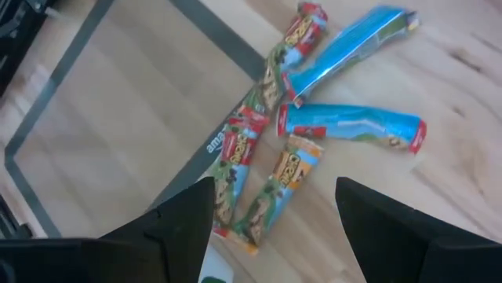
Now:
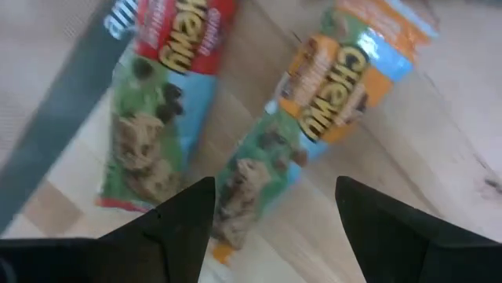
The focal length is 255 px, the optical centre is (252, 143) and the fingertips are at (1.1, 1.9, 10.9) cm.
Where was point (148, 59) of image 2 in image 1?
[225, 160]
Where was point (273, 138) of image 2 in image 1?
[270, 188]
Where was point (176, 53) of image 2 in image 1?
[235, 158]
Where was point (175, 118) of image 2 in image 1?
[233, 182]
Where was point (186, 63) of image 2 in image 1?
[238, 161]
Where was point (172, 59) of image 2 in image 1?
[234, 160]
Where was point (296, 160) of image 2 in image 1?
[279, 195]
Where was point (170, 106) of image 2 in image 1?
[232, 177]
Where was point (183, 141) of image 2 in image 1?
[235, 192]
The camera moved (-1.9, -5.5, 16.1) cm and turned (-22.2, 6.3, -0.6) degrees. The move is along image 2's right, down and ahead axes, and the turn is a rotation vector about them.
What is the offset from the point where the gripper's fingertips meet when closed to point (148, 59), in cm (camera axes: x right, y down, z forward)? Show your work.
Same point in image 1: (225, 160)
Lens distortion: small
Without the rotation = (225, 160) rotated by (22.2, -6.3, 0.6) degrees = (194, 57)
Shift in x = 194 - 148 = 46 px
Pixels from centre = 194 - 252 = -58 px
Depth = (focal length * move right - pixels from centre * move ahead) / shift = (255 * (-1.9) - (-58) * 16.1) / 46 = (-484.5 - (-933.8)) / 46 = 449.3 / 46 = 9.8 cm
Right of the camera = (x - centre x) * depth / focal length = (148 - 252) * 9.8 / 255 = -4.0 cm
Down from the camera = (y - centre y) * depth / focal length = (59 - 143) * 9.8 / 255 = -3.2 cm
Offset = (right, down, depth) - fingertips = (-4.0, -3.2, 9.8) - (1.1, 1.9, 10.9) = (-5.1, -5.1, -1.1) cm
Is that point where the fingertips would close? no
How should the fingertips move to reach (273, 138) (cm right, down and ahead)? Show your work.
Same point in image 1: (270, 188)
Lens distortion: small
Without the rotation = (270, 188) rotated by (22.2, -6.3, 0.6) degrees = (242, 88)
Shift in y = 88 - 138 = -50 px
Pixels from centre = 88 - 143 = -55 px
Depth = (focal length * move down - pixels from centre * move ahead) / shift = (255 * (-5.5) - (-55) * 16.1) / (-50) = (-1402.5 - (-885.5)) / (-50) = -517 / (-50) = 10.3 cm
Right of the camera = (x - centre x) * depth / focal length = (273 - 252) * 10.3 / 255 = 0.8 cm
Down from the camera = (y - centre y) * depth / focal length = (138 - 143) * 10.3 / 255 = -0.2 cm
Offset = (right, down, depth) - fingertips = (0.8, -0.2, 10.3) - (1.1, 1.9, 10.9) = (-0.3, -2.1, -0.6) cm
Is that point where the fingertips would close? no
